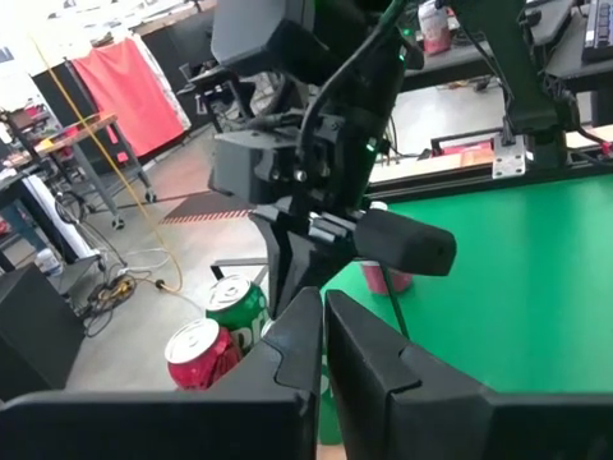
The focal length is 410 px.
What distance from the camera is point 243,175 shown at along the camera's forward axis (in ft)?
0.73

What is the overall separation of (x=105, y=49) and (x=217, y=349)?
5.75m

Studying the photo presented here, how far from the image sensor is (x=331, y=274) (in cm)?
28.8

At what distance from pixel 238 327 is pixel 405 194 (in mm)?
488

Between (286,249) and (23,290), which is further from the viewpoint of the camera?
(23,290)

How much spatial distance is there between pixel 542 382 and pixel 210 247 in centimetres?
272.4

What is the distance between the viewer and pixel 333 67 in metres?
0.23

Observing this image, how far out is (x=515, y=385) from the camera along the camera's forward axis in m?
0.41

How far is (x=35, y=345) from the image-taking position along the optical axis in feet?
6.83

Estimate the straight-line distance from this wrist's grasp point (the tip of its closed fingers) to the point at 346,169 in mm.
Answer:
166

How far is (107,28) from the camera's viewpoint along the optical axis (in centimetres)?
523.6

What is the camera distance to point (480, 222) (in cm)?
65.6

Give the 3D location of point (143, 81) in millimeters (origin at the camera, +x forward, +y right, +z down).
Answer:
(5333, -2149, -1960)

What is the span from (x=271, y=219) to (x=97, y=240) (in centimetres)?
389.2

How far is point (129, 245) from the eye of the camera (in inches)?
139.05

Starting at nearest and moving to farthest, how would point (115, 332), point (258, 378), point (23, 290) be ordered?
point (258, 378) → point (23, 290) → point (115, 332)

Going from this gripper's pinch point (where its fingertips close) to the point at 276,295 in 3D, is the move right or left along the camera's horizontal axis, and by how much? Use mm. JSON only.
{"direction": "left", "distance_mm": 26}

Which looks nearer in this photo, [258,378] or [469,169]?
[258,378]

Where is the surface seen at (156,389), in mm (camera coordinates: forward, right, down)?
(1893, -706, 747)

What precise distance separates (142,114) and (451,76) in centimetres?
511.5

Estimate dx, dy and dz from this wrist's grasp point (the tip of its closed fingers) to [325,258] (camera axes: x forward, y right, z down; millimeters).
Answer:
(165, 8, -1)

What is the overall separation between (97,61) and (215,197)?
272.8 cm

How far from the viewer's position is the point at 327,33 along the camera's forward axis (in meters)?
0.22

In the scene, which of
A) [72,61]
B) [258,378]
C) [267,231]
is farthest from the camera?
[72,61]

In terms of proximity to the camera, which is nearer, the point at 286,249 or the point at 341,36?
the point at 341,36

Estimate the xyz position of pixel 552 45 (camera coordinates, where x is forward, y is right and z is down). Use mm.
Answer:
(992, 572, -431)

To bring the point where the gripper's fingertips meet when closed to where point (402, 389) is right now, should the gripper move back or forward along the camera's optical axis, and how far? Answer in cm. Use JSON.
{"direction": "back", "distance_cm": 5.1}
